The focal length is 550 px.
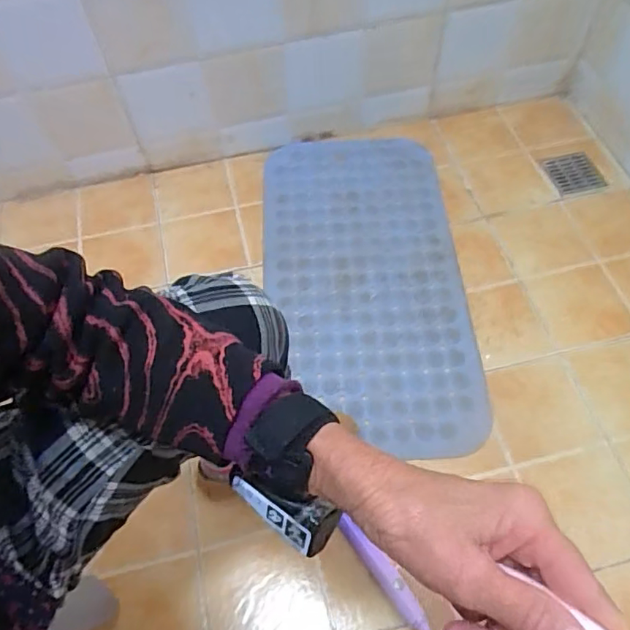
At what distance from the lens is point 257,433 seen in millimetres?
289

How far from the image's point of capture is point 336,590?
2.322 feet

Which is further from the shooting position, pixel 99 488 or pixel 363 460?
pixel 99 488

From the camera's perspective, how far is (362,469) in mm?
275

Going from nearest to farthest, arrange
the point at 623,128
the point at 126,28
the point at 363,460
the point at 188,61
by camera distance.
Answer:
the point at 363,460 < the point at 126,28 < the point at 188,61 < the point at 623,128

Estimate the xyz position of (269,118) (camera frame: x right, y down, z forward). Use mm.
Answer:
(-88, -378, 1051)

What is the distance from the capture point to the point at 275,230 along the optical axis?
1.021 m

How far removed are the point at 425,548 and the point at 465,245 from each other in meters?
0.803

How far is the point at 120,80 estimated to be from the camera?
91.9 cm

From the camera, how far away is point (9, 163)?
38.97 inches

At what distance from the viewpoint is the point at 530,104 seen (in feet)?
3.764

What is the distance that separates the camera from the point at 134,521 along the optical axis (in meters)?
0.747

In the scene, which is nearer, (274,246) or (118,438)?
(118,438)

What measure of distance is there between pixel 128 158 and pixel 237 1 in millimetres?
353

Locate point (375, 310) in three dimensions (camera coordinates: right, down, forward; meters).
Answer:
(0.102, -0.007, 0.923)

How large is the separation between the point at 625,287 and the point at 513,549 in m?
0.821

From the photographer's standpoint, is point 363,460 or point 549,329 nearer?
point 363,460

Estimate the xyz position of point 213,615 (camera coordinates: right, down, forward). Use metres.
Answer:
(-0.128, 0.380, 0.692)

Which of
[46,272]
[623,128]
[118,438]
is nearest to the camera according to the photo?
[46,272]

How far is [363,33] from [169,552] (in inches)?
34.90

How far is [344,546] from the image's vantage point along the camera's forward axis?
28.83 inches

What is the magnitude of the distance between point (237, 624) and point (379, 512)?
1.753 ft

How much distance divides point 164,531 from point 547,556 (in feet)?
2.003
